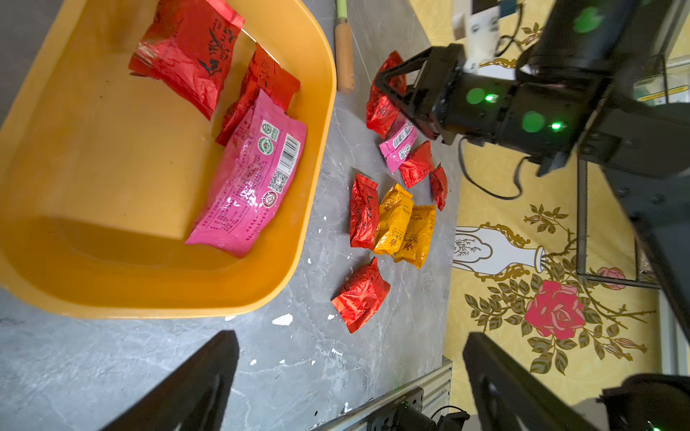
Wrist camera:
[request] Tell me where the red sachet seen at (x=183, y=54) is, measured from the fingertips: x, y, z in inches, camera axes x right, y down, z forward.
[reply] [-4.5, -6.0, 2.9]
